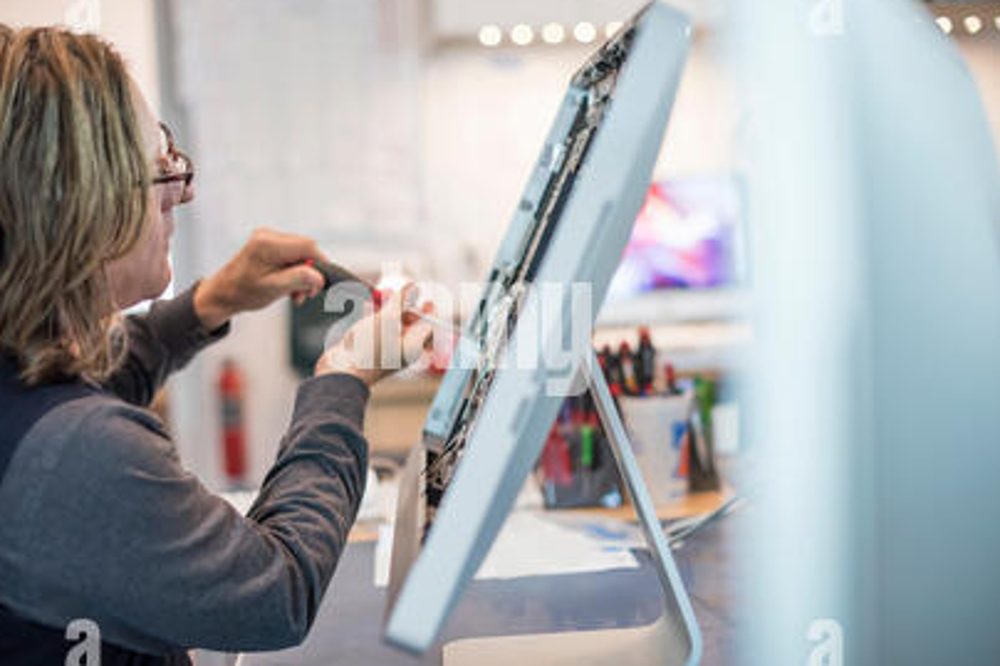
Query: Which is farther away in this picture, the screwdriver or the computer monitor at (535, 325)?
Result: the screwdriver
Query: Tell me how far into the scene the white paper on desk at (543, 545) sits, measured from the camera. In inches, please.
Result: 52.3 inches
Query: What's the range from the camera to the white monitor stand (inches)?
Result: 42.8 inches
